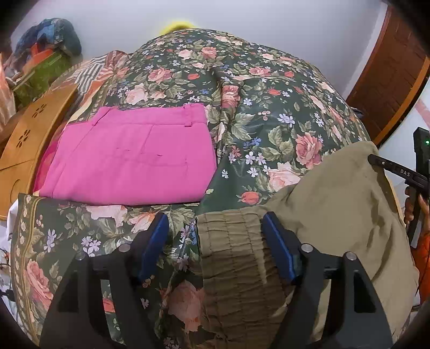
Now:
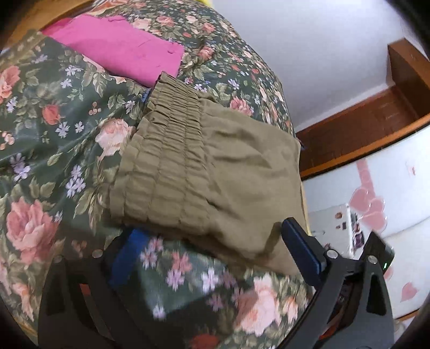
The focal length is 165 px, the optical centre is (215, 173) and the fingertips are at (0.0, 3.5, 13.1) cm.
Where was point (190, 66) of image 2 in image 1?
[224, 133]
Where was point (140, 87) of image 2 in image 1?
[180, 217]
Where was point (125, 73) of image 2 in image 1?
[150, 204]
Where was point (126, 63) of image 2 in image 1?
[142, 189]
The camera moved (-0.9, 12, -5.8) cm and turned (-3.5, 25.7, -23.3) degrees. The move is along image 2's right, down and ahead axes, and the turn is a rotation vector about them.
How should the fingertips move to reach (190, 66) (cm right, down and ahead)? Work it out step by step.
In image 1: (224, 133)
Lens distortion: too large to triangulate
Estimated depth ≈ 25.8 cm
Right of the camera ≈ -4.8 cm
Down from the camera ≈ -19.8 cm
From the fingertips = (right, down, depth) - fingertips = (-4.8, -19.8, 25.8) - (0.0, 3.5, 13.1) = (-4.8, -23.3, 12.7) cm
Between the fingers? no
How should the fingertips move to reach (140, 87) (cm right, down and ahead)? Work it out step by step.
In image 1: (180, 217)
Lens distortion: too large to triangulate
Estimated depth ≈ 17.4 cm
Right of the camera ≈ -9.7 cm
Down from the camera ≈ -11.0 cm
From the fingertips = (right, down, depth) - fingertips = (-9.7, -11.0, 17.4) - (0.0, 3.5, 13.1) = (-9.7, -14.5, 4.3) cm
Between the fingers? no
